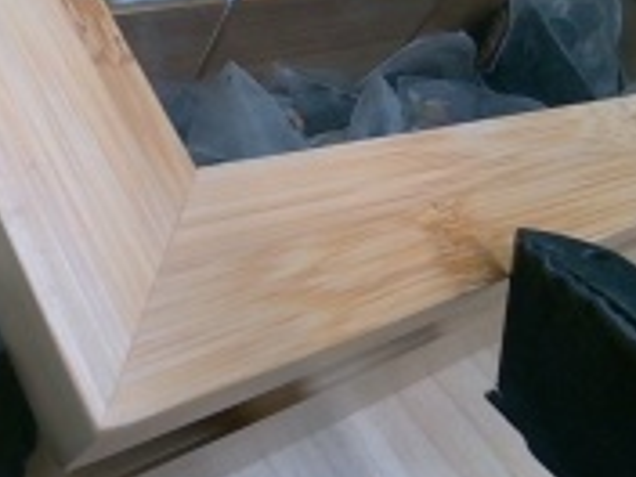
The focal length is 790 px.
Identify whichever of pixel (x=453, y=420) and pixel (x=536, y=377) lies farther from the camera.
pixel (x=453, y=420)
Identify whichever of pixel (x=157, y=406) and pixel (x=431, y=12) lies farther from the camera.
pixel (x=431, y=12)
Identify whichever of pixel (x=417, y=175) and pixel (x=215, y=366) lies farther from the camera.
pixel (x=417, y=175)
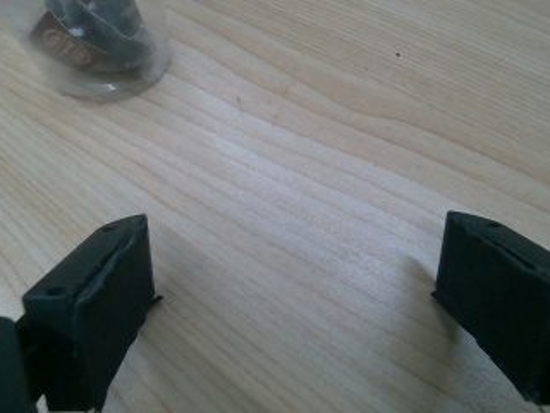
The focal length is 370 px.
Identify whichever of pixel (x=485, y=129) and pixel (x=325, y=18) lies farther from the camera.
pixel (x=325, y=18)
Identify whichever of pixel (x=196, y=267) and pixel (x=513, y=341) lies farther from the camera.
pixel (x=196, y=267)
Identify whichever of pixel (x=55, y=257) and pixel (x=399, y=126) lies farther from the camera.
pixel (x=399, y=126)
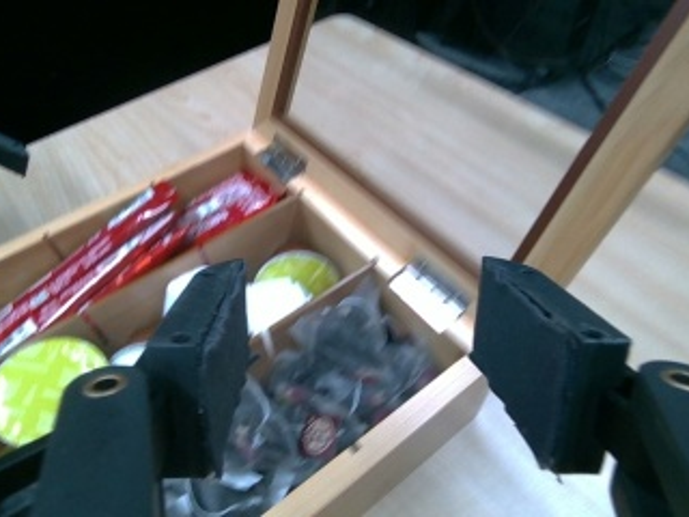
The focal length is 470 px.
Identify whichever of pixel (x=573, y=33) and pixel (x=399, y=384) lies farther from the camera.
pixel (x=573, y=33)
Identify whichever of pixel (x=535, y=29) and pixel (x=681, y=274) lies farther from the camera.
pixel (x=535, y=29)
Identify whichever of pixel (x=532, y=494) and pixel (x=76, y=57) lies farther from the camera.
pixel (x=76, y=57)
